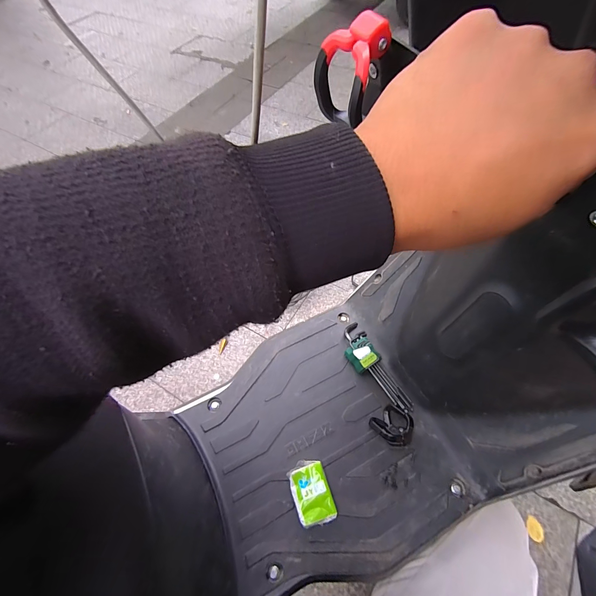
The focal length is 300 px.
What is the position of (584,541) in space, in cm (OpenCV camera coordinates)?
(68.1, 58.0, 71.6)

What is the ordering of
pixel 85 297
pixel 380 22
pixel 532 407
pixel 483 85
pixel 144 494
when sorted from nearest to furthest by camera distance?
pixel 85 297 → pixel 483 85 → pixel 380 22 → pixel 144 494 → pixel 532 407

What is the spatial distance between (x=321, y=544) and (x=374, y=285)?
44.7cm

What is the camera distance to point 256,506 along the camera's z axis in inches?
18.55

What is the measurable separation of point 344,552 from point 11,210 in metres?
0.555

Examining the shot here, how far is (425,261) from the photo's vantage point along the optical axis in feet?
1.801

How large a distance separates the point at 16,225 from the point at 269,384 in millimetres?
522

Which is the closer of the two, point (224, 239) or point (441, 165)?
point (224, 239)

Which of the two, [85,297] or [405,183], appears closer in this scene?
[85,297]

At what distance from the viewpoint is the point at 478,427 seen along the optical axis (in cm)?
48.9

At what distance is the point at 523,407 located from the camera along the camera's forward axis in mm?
442

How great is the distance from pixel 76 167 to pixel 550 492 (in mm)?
1126

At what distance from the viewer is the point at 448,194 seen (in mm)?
128

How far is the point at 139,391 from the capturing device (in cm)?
95.0

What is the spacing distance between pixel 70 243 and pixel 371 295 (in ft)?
1.922

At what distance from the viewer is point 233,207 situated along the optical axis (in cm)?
9.9

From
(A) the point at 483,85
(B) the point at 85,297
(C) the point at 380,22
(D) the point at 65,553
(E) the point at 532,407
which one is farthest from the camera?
(E) the point at 532,407

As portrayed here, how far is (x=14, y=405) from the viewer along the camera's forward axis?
0.288 ft

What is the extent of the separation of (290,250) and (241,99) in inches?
77.72

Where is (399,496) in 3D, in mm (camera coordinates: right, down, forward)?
(159, 313, 474)

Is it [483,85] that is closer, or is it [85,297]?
[85,297]

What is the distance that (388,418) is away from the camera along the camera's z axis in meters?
0.531

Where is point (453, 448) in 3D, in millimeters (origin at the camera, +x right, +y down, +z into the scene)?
(261, 252, 506)
